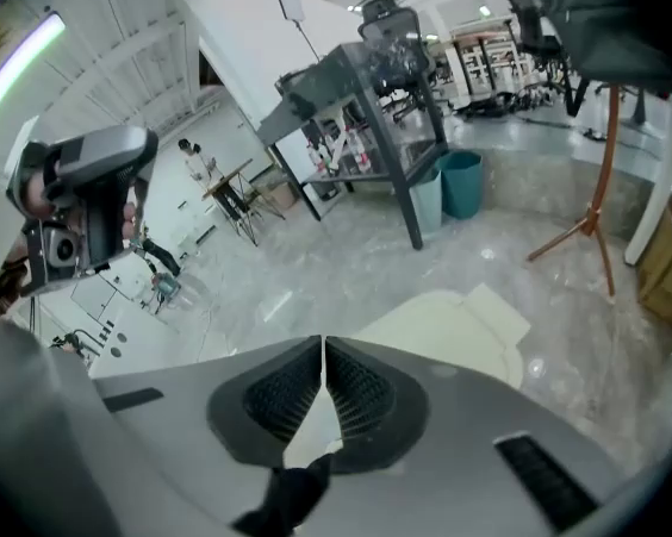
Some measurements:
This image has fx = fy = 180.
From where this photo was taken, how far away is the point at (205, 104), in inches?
107.3 inches
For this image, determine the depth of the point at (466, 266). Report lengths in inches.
27.3 inches
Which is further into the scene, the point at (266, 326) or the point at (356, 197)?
the point at (356, 197)
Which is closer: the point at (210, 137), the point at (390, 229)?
the point at (390, 229)
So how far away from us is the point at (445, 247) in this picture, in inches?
31.6 inches
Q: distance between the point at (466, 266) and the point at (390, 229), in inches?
19.6 inches
